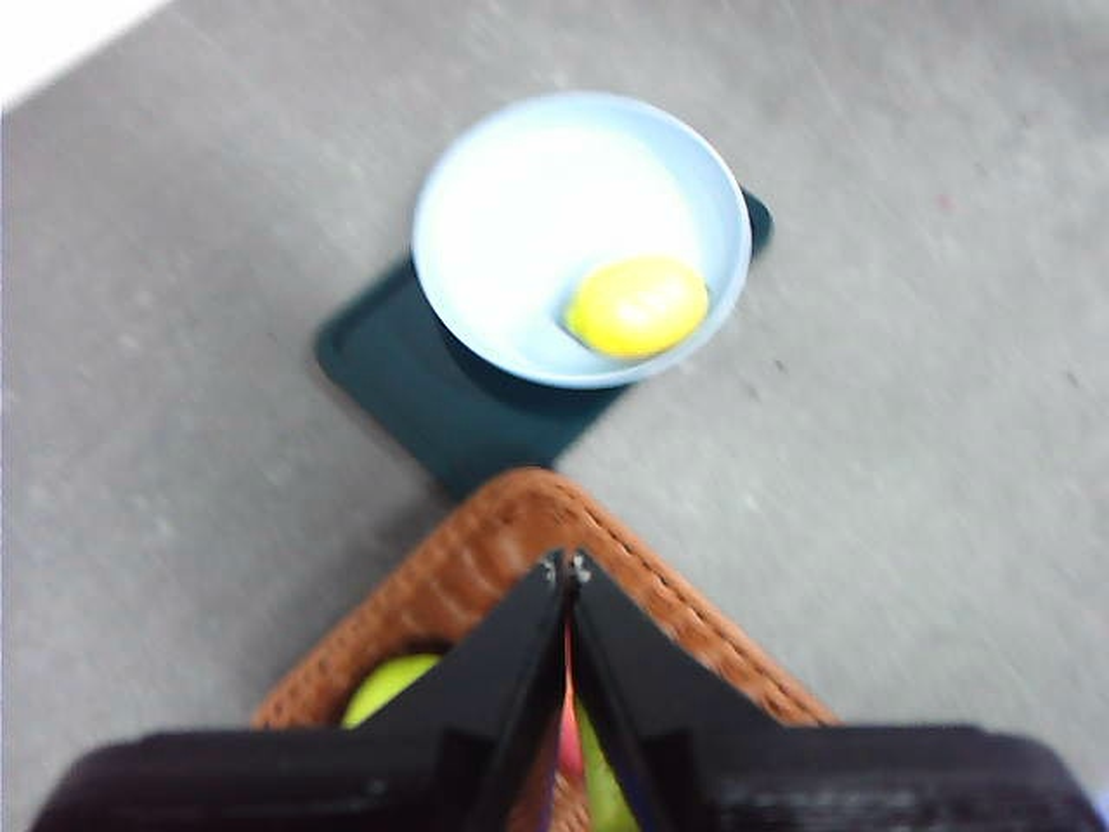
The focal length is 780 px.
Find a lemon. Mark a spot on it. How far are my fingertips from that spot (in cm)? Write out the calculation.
Where the fingertips would meet: at (567, 575), depth: about 13.3 cm
Lemon: at (633, 307), depth: about 43.4 cm
Forward = object depth - fingertip depth = 43.4 - 13.3 = 30.1 cm
Right of the fingertips: about 3.6 cm
Down from the fingertips: about -8.7 cm
Total distance = sqrt(forward^2 + right^2 + down^2) = sqrt(30.1^2 + 3.6^2 + (-8.7)^2) = 31.5 cm
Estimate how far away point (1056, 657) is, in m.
0.41
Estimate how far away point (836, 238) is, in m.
0.51
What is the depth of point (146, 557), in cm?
45.4
